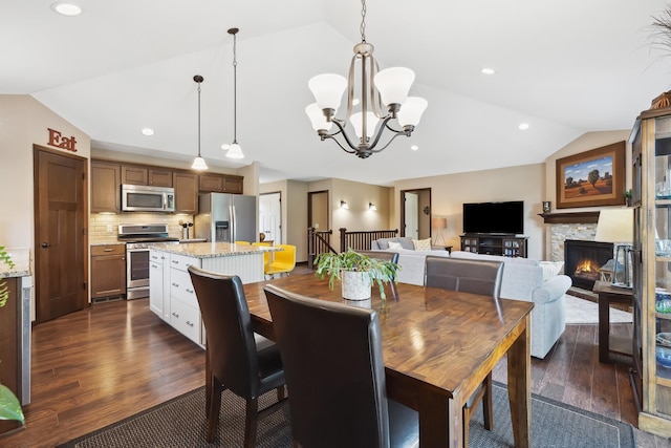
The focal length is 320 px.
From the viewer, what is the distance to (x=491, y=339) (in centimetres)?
116

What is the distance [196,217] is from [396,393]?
19.0ft

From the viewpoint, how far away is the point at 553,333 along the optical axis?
2.85 meters

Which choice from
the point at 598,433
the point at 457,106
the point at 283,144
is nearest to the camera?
the point at 598,433

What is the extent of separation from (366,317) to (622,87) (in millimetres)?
3866

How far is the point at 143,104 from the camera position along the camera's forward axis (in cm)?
404

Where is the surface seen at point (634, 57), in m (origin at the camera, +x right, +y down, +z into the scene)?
(2.38, -1.32, 2.51)

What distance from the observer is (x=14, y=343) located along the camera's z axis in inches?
75.5

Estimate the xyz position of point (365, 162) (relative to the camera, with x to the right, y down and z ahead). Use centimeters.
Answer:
(67, -138, 706)

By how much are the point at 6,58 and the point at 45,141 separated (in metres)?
1.50

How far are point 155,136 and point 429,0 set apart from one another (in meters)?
4.27

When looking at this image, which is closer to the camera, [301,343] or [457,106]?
[301,343]

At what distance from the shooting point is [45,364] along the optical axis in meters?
2.65

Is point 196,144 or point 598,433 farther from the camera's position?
point 196,144

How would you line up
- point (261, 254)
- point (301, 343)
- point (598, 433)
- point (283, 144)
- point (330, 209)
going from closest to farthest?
1. point (301, 343)
2. point (598, 433)
3. point (261, 254)
4. point (283, 144)
5. point (330, 209)

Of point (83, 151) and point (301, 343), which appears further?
point (83, 151)

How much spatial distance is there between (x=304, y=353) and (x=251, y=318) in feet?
1.71

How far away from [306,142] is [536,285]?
4317 mm

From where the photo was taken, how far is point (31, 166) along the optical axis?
3516 millimetres

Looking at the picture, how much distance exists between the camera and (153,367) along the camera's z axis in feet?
8.56

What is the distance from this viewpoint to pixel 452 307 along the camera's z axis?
1.56 metres

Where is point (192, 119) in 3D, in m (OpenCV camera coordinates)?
(-2.06, -1.51, 4.54)

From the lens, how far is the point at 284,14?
276cm
